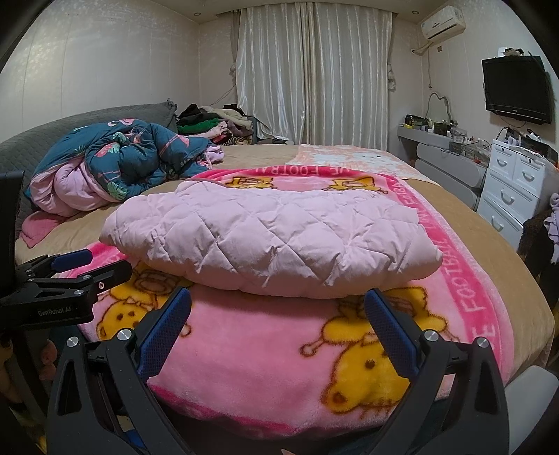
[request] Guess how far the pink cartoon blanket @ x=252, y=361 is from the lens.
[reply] 22 cm
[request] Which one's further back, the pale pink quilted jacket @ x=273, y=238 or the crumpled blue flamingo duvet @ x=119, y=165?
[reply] the crumpled blue flamingo duvet
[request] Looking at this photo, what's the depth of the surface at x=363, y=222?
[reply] 31 cm
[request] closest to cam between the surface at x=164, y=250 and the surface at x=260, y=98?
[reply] the surface at x=164, y=250
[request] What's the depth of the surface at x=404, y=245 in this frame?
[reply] 23 cm
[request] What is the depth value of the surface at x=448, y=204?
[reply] 60 cm
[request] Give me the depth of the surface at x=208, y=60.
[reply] 242 cm
